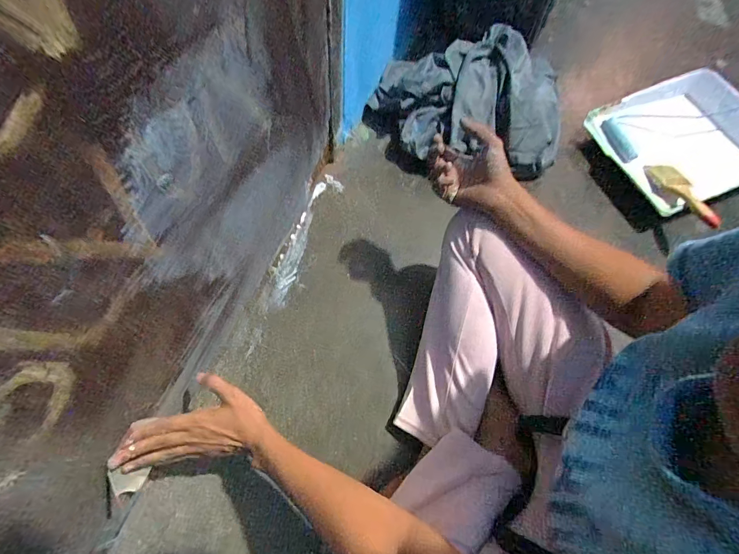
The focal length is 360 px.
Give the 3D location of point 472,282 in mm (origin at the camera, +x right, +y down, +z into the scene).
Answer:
(143, 7, 506)

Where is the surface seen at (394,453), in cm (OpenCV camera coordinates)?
(3.8, 26.4, 54.6)

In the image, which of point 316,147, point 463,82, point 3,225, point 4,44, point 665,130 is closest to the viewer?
point 4,44

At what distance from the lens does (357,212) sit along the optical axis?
0.746 meters

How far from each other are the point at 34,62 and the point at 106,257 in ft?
0.473

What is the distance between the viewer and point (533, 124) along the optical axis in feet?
2.523

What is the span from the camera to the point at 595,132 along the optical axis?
2.768ft

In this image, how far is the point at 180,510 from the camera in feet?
1.712

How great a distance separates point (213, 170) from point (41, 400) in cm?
25.3

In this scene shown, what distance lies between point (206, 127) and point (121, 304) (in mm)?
183

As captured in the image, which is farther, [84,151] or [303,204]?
[303,204]

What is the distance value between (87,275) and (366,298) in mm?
433

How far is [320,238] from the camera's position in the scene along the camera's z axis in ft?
2.338

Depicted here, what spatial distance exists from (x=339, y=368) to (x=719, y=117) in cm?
105.4

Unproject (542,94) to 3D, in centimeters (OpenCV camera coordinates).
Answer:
(37.7, -39.7, 79.3)

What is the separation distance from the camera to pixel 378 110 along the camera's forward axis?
843 millimetres

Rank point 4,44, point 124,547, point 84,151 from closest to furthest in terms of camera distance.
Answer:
point 4,44 < point 84,151 < point 124,547

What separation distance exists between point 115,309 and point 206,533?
384 mm

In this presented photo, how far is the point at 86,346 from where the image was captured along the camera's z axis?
312 mm

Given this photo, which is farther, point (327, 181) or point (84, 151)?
point (327, 181)

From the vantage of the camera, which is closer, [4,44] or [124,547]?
[4,44]

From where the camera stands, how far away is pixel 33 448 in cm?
29.8

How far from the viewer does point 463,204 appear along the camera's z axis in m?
0.508
